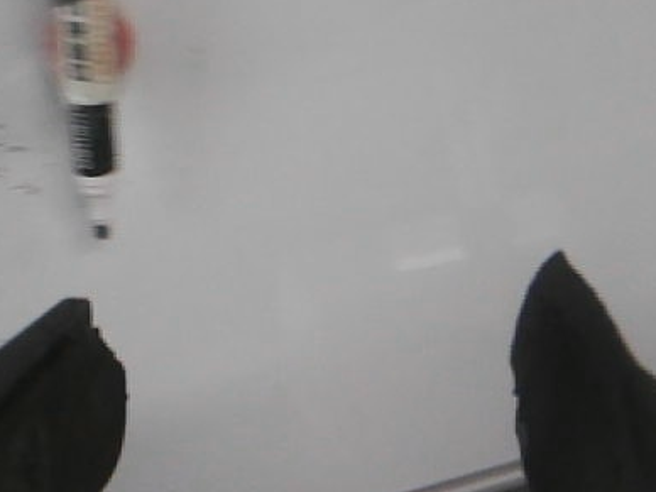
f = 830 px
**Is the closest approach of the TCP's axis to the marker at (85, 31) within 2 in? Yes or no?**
No.

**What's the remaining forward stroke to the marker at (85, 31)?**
Counting only the direction the gripper points, the marker at (85, 31) is ahead of the jaw tips by 17.3 cm.

